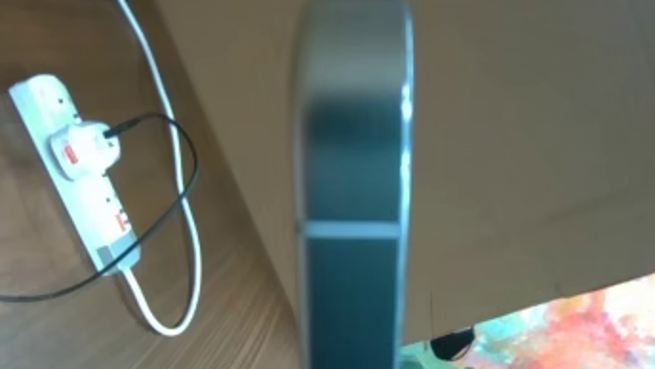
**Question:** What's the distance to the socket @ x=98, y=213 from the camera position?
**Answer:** Somewhere near 61.9 cm.

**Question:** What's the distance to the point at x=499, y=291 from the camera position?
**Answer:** Somewhere near 100.0 cm.

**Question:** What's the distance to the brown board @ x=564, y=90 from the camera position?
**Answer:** Somewhere near 91.2 cm.

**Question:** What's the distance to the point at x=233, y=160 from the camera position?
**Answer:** Somewhere near 102.8 cm.

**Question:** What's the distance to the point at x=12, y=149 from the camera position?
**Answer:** Somewhere near 57.9 cm.

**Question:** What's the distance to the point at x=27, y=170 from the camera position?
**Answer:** Somewhere near 58.7 cm.

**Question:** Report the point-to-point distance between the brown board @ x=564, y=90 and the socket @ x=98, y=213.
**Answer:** It comes to 67.1 cm.

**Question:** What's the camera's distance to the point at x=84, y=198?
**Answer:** It's 61.1 cm away.

